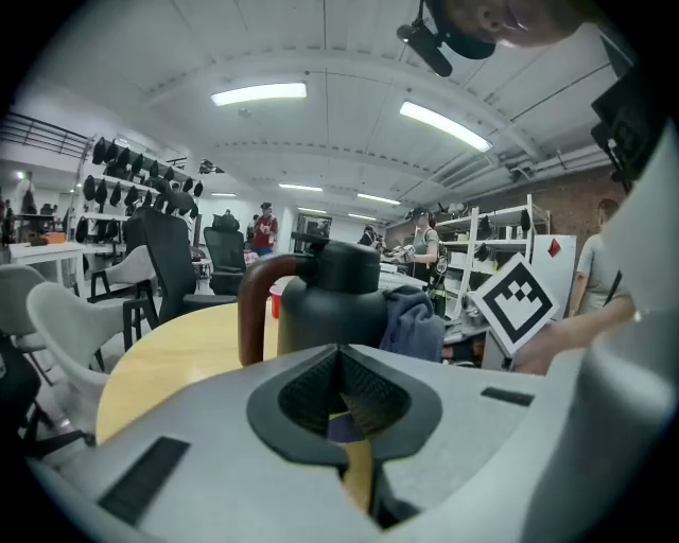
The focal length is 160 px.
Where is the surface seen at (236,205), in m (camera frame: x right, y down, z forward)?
(-3.519, -2.202, 4.843)

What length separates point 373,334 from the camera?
155mm

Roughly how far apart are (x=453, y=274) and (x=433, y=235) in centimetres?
194.4

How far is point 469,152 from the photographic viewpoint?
1.831 m

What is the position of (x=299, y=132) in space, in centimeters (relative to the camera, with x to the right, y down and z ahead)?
(-67.4, -247.1, 234.4)

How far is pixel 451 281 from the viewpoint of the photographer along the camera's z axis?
2709 millimetres

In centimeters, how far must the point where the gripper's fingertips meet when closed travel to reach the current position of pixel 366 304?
5.2

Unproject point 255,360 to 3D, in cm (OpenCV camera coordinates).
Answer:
(-7.4, 8.4, 12.5)

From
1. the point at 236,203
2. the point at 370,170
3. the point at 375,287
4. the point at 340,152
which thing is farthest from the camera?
the point at 236,203

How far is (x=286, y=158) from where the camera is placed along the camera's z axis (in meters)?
3.306

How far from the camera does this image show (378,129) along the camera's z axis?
6.739ft

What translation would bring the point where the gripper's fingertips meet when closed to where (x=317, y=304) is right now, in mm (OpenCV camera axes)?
(-26, -19, 37)

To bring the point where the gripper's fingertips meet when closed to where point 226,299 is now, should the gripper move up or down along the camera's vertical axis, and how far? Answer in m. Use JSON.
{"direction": "down", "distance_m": 0.090}

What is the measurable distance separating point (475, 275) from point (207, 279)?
16.675ft

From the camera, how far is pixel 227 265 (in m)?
1.466

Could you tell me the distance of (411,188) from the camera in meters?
3.898

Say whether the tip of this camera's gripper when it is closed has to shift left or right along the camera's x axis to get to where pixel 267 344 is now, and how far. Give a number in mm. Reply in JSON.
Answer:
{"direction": "left", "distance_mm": 149}

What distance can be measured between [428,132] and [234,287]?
128.49 inches

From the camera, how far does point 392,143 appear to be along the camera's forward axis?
2.334 m

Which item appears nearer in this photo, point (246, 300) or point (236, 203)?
point (246, 300)

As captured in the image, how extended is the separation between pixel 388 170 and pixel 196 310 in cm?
371.2

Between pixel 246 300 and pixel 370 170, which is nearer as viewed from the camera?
pixel 246 300

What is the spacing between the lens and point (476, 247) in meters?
2.129

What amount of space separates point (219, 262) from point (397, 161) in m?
3.573

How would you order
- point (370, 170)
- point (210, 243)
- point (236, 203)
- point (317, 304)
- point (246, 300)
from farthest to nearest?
point (236, 203) > point (370, 170) > point (210, 243) > point (317, 304) > point (246, 300)

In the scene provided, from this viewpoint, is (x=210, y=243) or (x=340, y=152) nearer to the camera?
(x=210, y=243)

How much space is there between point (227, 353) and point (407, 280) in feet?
4.253
